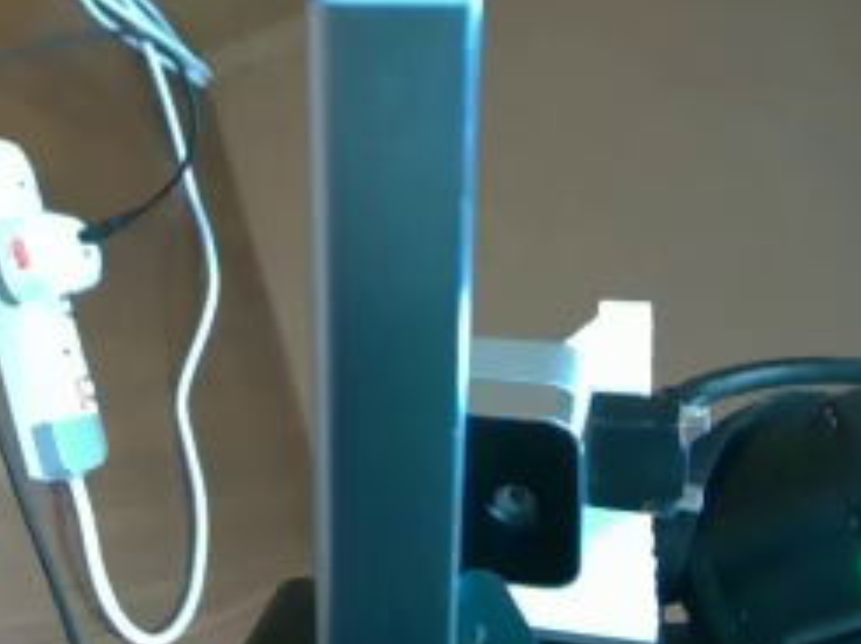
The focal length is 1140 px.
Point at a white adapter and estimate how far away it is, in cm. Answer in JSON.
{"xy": [33, 264], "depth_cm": 63.0}
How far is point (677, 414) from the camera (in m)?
0.208
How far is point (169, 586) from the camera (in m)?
0.734
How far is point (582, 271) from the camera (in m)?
0.976
